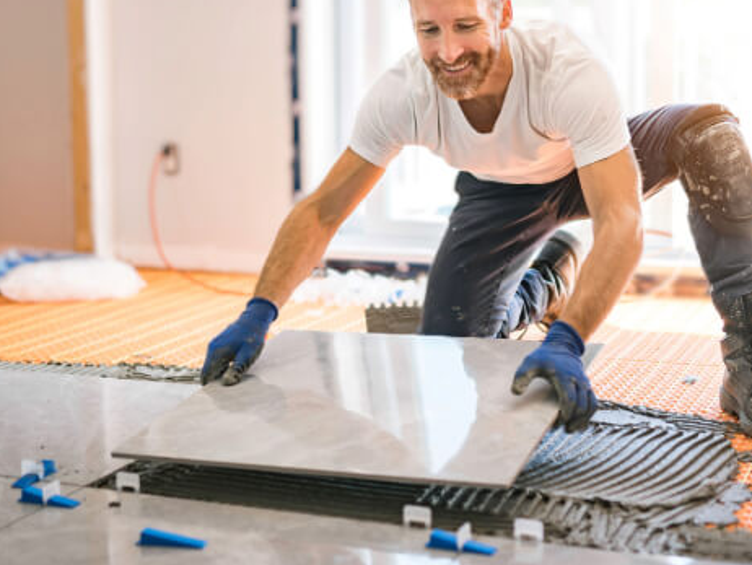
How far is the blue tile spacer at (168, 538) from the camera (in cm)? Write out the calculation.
Endpoints: (138, 536), (206, 541)
Real size ≈ 9.2 cm
Apparent size = √((206 - 138)² + (541 - 536)²) = 68 px
Focal length ≈ 1120 px
Depth = focal length × real size / apparent size = 1120 × 9.2 / 68 = 151.5 cm
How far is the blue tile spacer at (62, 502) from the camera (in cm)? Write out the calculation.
Endpoints: (46, 499), (80, 504)
Real size ≈ 5.1 cm
Apparent size = √((80 - 46)² + (504 - 499)²) = 34 px
Depth = focal length × real size / apparent size = 1120 × 5.1 / 34 = 168.0 cm
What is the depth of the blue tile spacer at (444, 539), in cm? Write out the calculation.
Endpoints: (426, 542), (459, 546)
Real size ≈ 4.4 cm
Apparent size = √((459 - 426)² + (546 - 542)²) = 33 px
Depth = focal length × real size / apparent size = 1120 × 4.4 / 33 = 149.3 cm
